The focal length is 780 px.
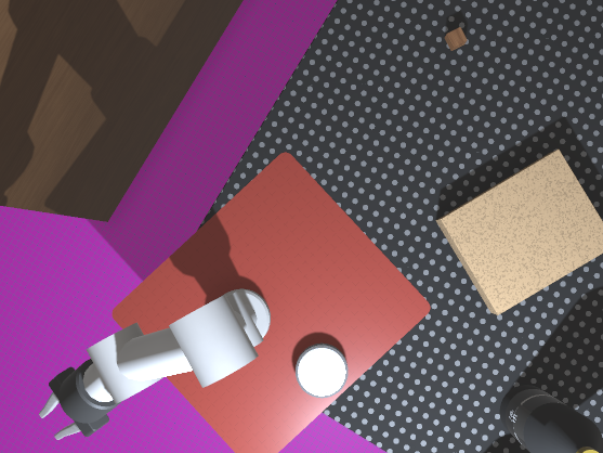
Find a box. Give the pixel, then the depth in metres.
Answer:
(526, 232), 1.229 metres

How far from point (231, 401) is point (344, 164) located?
435 millimetres

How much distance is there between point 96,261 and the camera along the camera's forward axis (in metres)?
2.160

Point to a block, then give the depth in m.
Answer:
(456,39), 1.275 m

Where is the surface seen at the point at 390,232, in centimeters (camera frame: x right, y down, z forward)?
(14.7, 1.0, 129.1)

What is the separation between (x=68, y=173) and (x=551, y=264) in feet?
3.342

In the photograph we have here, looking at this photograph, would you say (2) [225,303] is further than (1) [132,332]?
No

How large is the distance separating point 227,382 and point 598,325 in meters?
0.616

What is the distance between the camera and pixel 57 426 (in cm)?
214.7

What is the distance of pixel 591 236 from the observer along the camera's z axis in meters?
1.226

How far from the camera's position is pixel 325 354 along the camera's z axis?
49.29 inches

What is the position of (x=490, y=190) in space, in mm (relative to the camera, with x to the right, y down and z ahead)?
(300, -57, 1233)

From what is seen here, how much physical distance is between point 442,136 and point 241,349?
1.963ft

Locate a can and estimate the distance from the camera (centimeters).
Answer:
[322,371], 125.1 centimeters

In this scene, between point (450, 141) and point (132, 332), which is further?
point (450, 141)

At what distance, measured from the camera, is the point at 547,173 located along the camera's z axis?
1231mm

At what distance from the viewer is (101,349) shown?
982 mm

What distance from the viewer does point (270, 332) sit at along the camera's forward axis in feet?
4.236

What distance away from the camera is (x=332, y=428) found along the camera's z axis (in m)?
2.122

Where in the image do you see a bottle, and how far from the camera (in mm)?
(552, 432), 1028 mm
